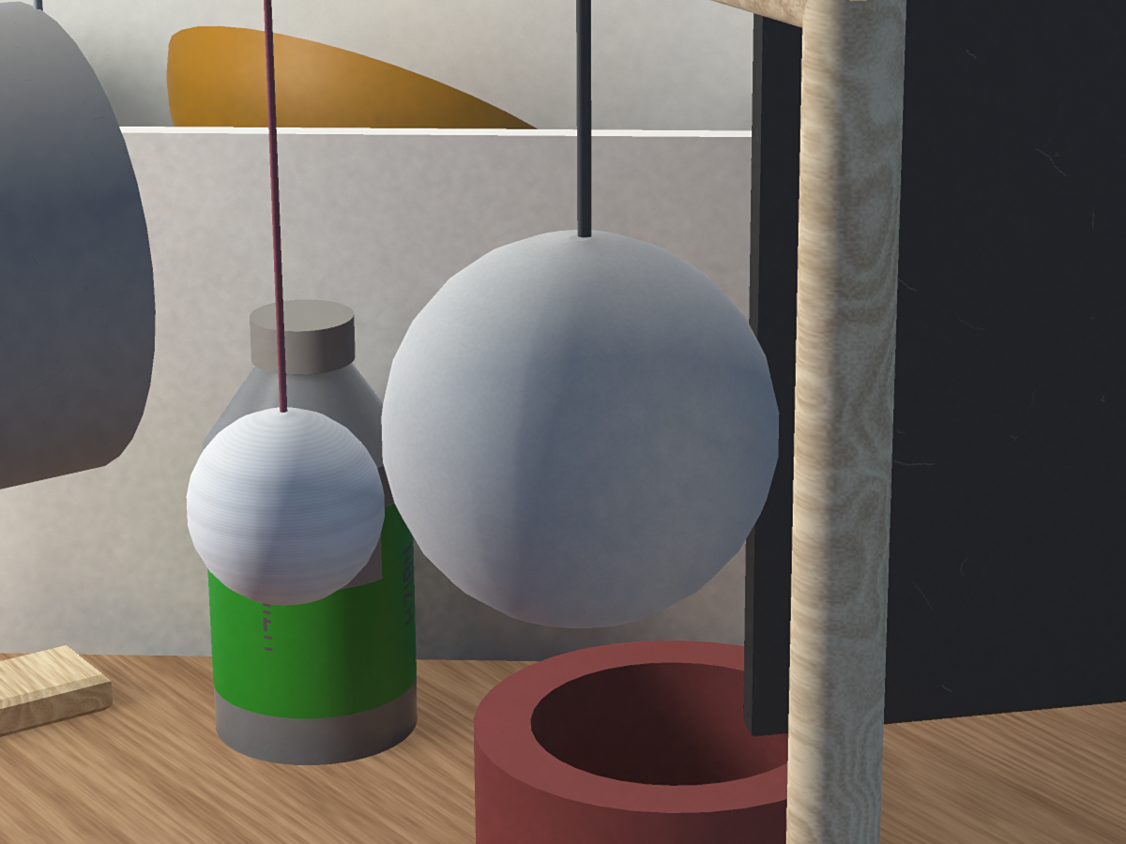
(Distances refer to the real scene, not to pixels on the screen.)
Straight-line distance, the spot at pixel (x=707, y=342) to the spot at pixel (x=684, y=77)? 68.0 cm
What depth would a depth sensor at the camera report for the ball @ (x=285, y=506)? 60.7 cm
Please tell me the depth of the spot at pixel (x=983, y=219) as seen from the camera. 71.2 cm
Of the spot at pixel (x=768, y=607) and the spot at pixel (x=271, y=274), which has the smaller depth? The spot at pixel (x=768, y=607)
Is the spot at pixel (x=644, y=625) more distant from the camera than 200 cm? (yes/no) No
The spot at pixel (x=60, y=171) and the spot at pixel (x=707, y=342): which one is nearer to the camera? The spot at pixel (x=707, y=342)
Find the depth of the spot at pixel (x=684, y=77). 116.9 cm
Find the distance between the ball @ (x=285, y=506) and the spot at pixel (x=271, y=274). 33.9 cm
